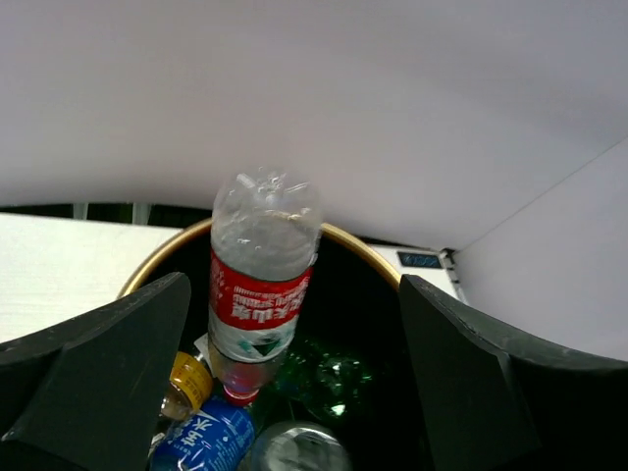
Query: How far from the camera would you say pixel (617, 143) is? Use centimetres.
Result: 57.3 cm.
Query: How far from the camera would you say pixel (79, 58) is? Use centimetres.
Result: 34.4 cm.
Query: How far from the camera would you say pixel (212, 66) is? Use centimetres.
Result: 37.9 cm.
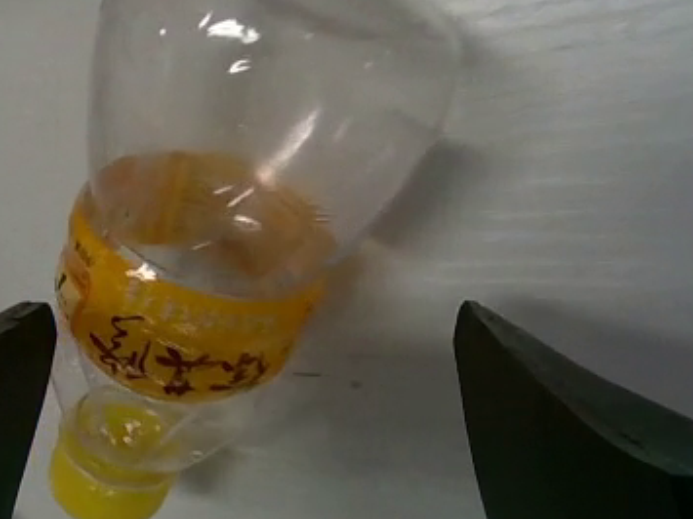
Query: How far from the camera would you say pixel (55, 108) is? Use centimetres.
Result: 20.6 cm.
Query: How far from the camera would you say pixel (537, 305) is? Use centimetres.
Result: 17.2 cm.
Query: How far from the camera would you say pixel (161, 77) is? Use centimetres.
Result: 18.4 cm.
